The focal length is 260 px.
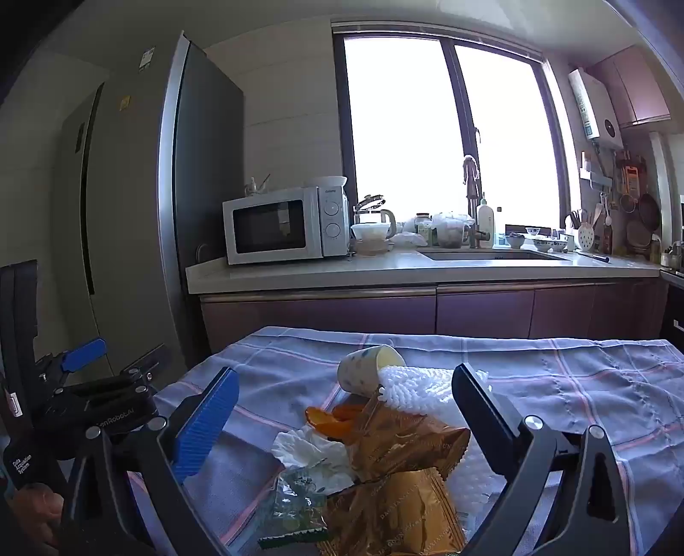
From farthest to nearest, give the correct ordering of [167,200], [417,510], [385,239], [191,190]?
[385,239], [191,190], [167,200], [417,510]

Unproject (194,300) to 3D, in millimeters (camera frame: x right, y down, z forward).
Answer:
(-504, 14, 789)

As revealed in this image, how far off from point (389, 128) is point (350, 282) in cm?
100.9

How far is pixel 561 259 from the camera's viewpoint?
2.742ft

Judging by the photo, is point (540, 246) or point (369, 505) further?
point (540, 246)

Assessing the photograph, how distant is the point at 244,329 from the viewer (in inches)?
30.04

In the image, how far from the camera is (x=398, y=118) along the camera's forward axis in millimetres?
1161

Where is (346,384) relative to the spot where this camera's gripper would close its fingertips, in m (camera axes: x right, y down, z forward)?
(0.002, 0.067, 0.169)

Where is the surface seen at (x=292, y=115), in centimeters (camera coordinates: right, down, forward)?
(-26.1, -91.5, 108.1)

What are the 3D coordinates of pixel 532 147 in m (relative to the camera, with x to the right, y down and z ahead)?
(1.176, -0.928, 1.121)

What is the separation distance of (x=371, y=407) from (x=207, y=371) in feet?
0.94

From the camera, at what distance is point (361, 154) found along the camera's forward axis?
1.23 m

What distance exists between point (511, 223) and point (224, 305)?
1514mm

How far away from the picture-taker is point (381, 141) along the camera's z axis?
3.955ft

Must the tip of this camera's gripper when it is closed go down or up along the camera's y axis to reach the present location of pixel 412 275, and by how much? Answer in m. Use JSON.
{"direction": "up", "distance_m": 0.093}

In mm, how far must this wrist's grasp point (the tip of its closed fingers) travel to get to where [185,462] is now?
88

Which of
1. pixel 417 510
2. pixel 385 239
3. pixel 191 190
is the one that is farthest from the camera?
pixel 385 239

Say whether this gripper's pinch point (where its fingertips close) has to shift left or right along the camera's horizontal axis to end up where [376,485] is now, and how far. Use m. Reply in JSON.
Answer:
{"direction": "right", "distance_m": 0.020}

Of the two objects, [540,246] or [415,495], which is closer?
[415,495]

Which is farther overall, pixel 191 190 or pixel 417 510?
pixel 191 190

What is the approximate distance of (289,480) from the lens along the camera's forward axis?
166mm

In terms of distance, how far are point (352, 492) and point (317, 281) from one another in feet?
1.94

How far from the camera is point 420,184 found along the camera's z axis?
4.092 feet

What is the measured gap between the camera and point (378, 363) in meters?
0.25

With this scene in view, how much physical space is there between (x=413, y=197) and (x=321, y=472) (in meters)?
1.32

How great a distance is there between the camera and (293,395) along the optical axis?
0.32m

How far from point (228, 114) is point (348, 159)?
64.2 centimetres
